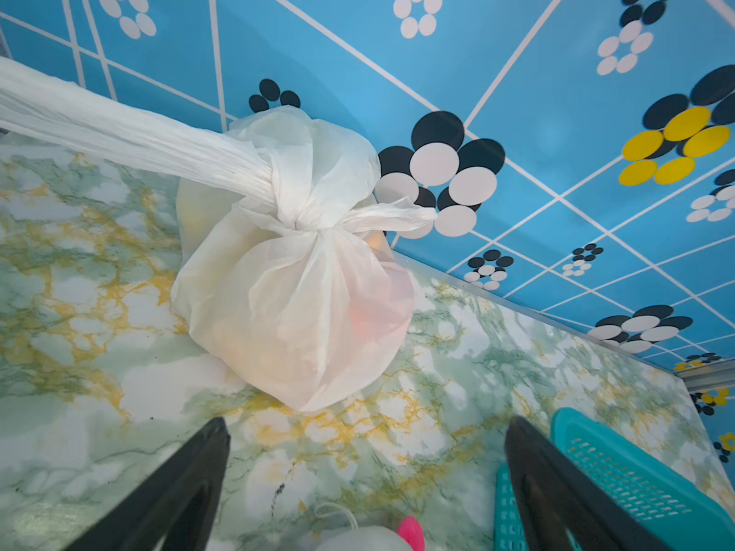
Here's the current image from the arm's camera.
what depth is point <562, 463> at
(a) 123 millimeters
(b) 44 millimeters
(c) 74 millimeters
(d) 27 millimeters
-> c
Estimate the camera's range to point <663, 312>.
(a) 2777 millimeters
(b) 531 millimeters
(c) 1599 millimeters
(d) 921 millimeters
-> b
Please report the distance between the lens and the long handle strip @ <72, 120>.
(a) 56 millimeters
(b) 36 millimeters
(c) 86 millimeters
(d) 134 millimeters
-> d
Depth check: which is nearer the camera, point <131, 206> or point <7, 381>?
(a) point <7, 381>
(b) point <131, 206>
-> a
Let me know the depth of point <77, 209>.
(a) 275 millimeters
(b) 73 millimeters
(c) 536 millimeters
(d) 142 millimeters
-> a
How long would a straight line from the long handle strip @ <72, 120> to point <77, 209> be?
(a) 767 millimeters
(b) 385 millimeters
(c) 193 millimeters
(d) 1527 millimeters
-> c
